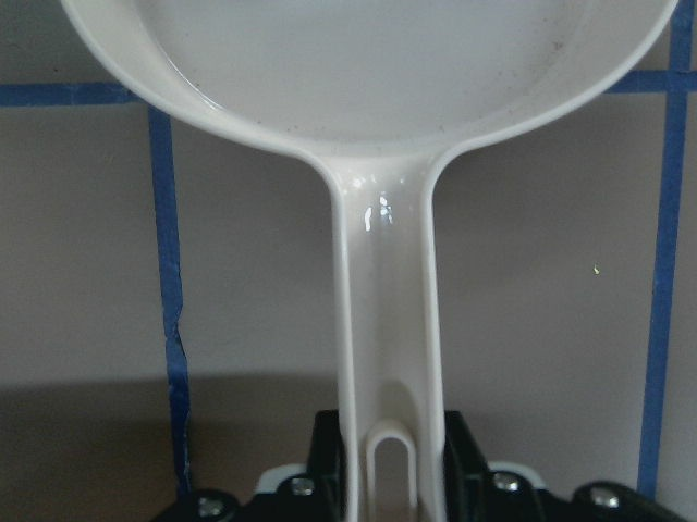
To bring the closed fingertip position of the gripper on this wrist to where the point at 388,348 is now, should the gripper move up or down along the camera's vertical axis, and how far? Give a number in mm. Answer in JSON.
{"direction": "up", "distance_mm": 30}

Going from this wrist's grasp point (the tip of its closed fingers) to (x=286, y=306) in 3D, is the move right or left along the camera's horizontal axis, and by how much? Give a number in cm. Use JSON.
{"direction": "left", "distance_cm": 4.2}

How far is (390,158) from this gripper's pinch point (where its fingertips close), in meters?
0.091

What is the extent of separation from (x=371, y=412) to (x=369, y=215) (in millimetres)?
61

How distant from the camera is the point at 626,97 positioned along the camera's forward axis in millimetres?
227

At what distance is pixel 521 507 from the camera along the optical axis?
0.104 m

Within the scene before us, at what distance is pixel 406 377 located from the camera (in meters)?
0.157

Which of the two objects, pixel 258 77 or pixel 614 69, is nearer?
pixel 614 69

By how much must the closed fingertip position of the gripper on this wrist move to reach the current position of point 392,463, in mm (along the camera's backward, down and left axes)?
(-1, 7, -2)

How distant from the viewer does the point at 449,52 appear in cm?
20.6

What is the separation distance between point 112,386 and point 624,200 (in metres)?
0.261

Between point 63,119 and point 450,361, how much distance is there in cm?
21.0

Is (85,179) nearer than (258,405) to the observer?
Yes

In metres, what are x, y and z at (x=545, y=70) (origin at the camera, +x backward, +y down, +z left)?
(-0.205, -0.077, -0.079)

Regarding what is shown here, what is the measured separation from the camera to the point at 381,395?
0.515 ft

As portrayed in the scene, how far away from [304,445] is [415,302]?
130 millimetres

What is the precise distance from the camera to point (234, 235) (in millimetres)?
235

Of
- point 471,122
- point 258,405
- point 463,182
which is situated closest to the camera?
point 471,122

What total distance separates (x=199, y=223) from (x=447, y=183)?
0.114m

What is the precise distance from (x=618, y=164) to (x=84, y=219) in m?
0.248

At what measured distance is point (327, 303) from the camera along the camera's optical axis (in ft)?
0.788

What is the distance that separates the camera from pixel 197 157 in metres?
0.224

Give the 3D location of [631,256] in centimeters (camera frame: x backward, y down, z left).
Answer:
(-24.3, -0.2, -13.5)

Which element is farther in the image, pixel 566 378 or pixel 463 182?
pixel 566 378

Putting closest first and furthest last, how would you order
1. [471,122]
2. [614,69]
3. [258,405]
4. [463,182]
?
[614,69]
[471,122]
[463,182]
[258,405]

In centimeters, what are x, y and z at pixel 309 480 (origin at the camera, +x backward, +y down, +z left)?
(-11.4, 4.9, 0.9)

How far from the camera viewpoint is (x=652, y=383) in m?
0.253
